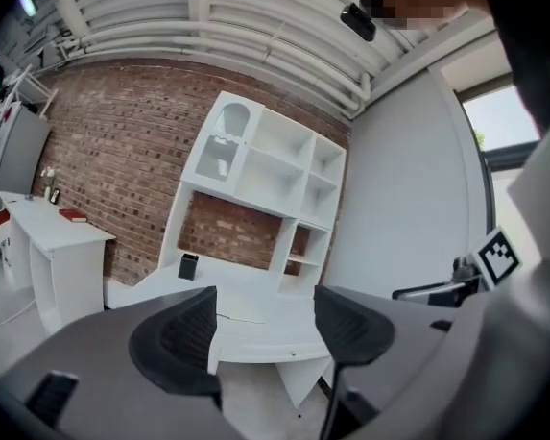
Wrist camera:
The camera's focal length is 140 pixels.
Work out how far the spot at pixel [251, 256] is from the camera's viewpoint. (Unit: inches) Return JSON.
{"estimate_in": 44.1}
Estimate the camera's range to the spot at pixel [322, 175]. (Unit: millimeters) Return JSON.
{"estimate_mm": 1231}
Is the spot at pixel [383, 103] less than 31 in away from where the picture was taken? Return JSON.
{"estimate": false}
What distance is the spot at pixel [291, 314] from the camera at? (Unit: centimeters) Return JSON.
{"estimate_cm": 67.8}
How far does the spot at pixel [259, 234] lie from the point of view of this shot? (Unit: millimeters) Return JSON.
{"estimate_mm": 1137}
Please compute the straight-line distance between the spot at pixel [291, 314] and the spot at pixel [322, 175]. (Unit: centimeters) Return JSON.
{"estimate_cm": 110.2}
